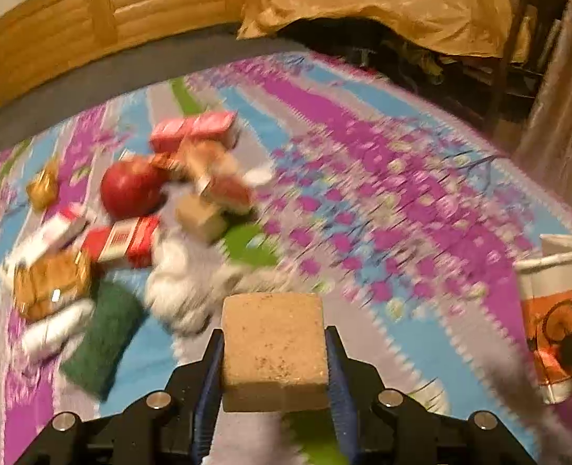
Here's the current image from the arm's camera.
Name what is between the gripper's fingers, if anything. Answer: A tan block-shaped object
Need depth of the wooden headboard at (109, 13) from the camera. Answer: 119.7 centimeters
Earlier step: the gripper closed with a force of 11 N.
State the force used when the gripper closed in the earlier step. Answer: 11 N
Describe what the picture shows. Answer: A gripper holds a tan block over a colorful striped and patterned cloth, with a red apple, red boxes, a dark green item and other small objects grouped on the left.
From the camera, how far is the gold wrapper at (42, 188)? Answer: 38.9 centimeters
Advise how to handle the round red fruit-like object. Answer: Grip it gently around its sides so it doesn't roll away or bruise.
